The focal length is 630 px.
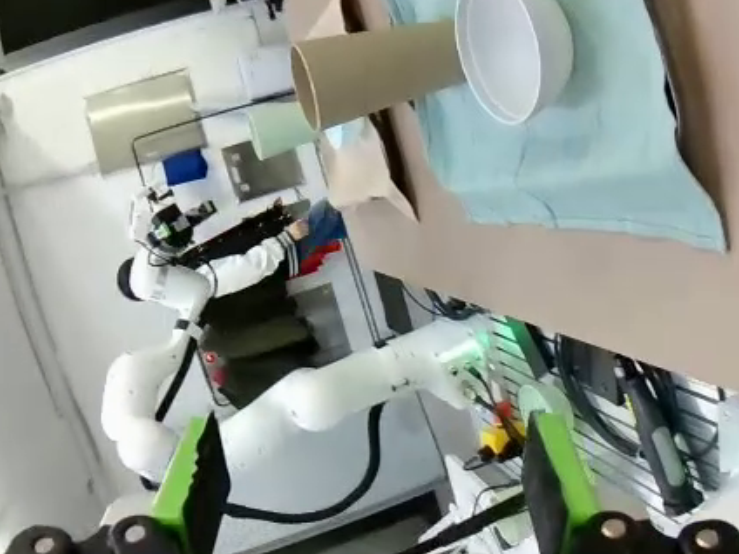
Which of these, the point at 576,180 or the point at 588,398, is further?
the point at 588,398

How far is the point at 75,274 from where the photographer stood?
4290mm

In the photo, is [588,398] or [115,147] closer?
[588,398]

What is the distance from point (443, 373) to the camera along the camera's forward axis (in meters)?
1.200

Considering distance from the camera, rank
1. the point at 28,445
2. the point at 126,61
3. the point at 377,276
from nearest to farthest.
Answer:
the point at 28,445, the point at 126,61, the point at 377,276

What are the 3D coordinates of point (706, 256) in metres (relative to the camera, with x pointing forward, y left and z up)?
(0.378, -0.223, 0.012)

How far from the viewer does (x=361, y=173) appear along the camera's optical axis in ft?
3.516

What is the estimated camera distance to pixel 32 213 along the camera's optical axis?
13.593ft

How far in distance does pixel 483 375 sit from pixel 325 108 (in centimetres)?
76.8

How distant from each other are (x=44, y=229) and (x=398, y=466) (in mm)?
3242

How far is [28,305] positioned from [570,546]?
15.496 ft

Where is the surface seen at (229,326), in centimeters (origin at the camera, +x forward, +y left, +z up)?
(467.0, 105.1, -37.6)

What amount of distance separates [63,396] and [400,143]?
4.324 metres

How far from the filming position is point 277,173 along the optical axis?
4.453 meters

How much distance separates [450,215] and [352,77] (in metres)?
0.286

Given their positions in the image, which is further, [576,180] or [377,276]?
[377,276]

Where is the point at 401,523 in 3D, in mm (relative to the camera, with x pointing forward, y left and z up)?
(5065, -275, -2077)

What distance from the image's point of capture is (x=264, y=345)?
4.579 m

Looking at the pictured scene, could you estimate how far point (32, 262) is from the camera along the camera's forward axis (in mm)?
4208

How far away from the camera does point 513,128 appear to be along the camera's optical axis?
1.818 feet

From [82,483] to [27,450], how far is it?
103.2 centimetres

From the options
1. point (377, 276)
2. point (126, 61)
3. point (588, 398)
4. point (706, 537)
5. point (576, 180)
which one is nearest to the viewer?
point (706, 537)

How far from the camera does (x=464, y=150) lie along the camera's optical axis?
0.662 meters
